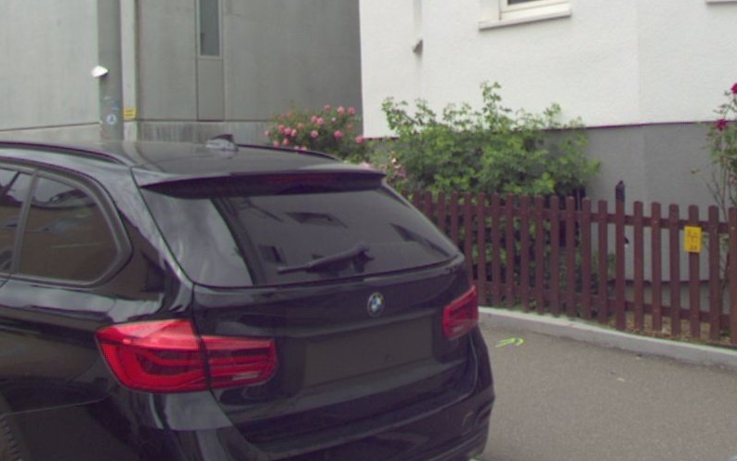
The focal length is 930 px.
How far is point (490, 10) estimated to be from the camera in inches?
300

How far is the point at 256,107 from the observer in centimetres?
1442

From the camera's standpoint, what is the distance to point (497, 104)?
295 inches

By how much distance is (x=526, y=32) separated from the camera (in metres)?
7.21

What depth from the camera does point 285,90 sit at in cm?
1485

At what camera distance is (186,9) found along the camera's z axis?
13411mm

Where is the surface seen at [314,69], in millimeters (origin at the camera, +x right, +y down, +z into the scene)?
(-883, -2593, 15269)

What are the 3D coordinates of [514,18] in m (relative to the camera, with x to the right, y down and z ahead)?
(1.24, -1.73, 7.64)

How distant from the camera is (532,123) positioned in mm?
7255

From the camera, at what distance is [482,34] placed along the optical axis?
7.54 metres

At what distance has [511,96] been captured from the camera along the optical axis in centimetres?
738
